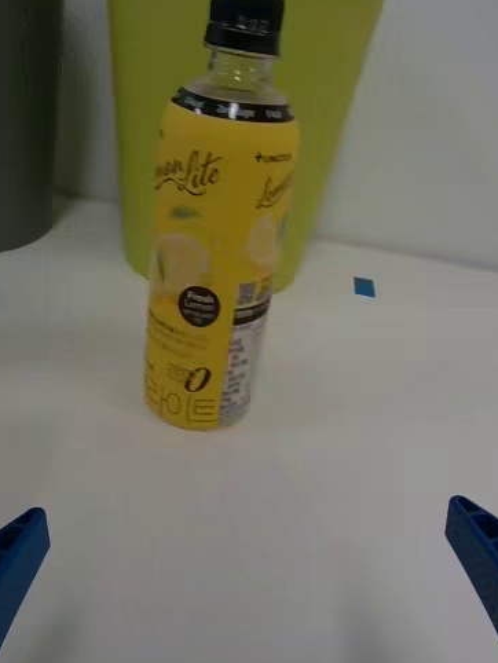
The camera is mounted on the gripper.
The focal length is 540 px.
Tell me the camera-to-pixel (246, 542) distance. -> It's 24.2 centimeters away.
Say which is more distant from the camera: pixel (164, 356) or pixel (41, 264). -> Pixel (41, 264) lies farther out.
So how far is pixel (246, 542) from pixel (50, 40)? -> The distance is about 38.7 centimeters.
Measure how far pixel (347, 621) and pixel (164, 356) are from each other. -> That's roughly 15.0 centimeters.
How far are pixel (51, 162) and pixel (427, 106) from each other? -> 34.3 centimeters or so.
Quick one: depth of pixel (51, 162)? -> 47.4 centimeters, roughly.
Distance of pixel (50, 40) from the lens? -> Somewhere near 41.2 centimeters.
